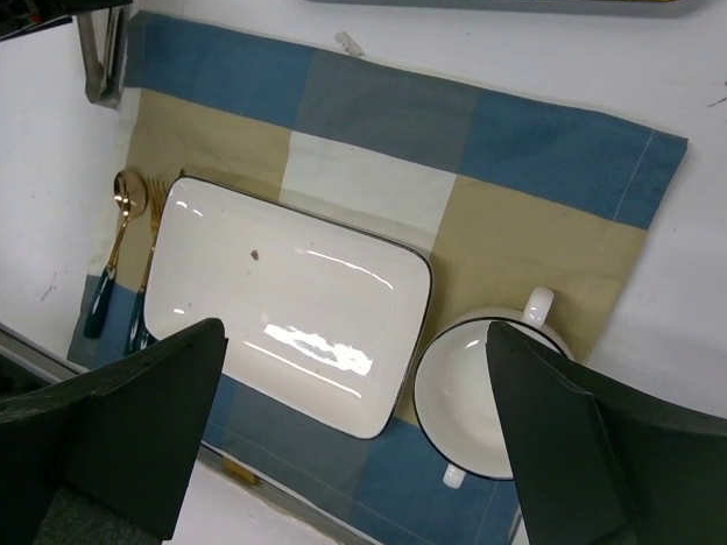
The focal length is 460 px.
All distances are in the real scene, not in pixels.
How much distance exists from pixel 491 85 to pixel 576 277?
0.149 meters

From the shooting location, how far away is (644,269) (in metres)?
0.297

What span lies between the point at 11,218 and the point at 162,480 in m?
0.557

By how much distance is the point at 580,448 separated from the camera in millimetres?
80

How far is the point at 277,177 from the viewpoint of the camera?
1.261ft

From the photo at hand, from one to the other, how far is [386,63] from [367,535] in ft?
1.262

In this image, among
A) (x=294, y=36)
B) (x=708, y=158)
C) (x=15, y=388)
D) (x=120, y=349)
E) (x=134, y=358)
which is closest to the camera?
(x=134, y=358)

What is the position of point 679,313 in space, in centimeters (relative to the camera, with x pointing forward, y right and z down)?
(29.2, 20.6, 2.7)

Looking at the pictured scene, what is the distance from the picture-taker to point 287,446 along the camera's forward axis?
405 millimetres

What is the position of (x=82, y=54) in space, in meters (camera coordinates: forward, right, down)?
(0.439, -0.271, -0.210)

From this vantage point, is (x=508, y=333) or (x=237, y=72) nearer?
(x=508, y=333)

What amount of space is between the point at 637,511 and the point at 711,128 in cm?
30.7

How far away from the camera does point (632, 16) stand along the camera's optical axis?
0.291 meters

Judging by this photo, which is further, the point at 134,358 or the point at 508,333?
the point at 508,333

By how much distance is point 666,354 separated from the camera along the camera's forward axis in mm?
296

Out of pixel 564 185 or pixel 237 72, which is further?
pixel 237 72

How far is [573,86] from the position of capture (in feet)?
1.005

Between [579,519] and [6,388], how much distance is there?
0.647 meters

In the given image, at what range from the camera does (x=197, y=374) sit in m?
0.130

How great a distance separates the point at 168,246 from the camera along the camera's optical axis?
41.1 cm

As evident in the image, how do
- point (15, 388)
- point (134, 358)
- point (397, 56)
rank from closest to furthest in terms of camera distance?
point (134, 358) < point (397, 56) < point (15, 388)

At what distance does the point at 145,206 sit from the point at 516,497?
1.355ft

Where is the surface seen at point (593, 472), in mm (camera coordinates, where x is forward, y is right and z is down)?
(75, 39, 33)
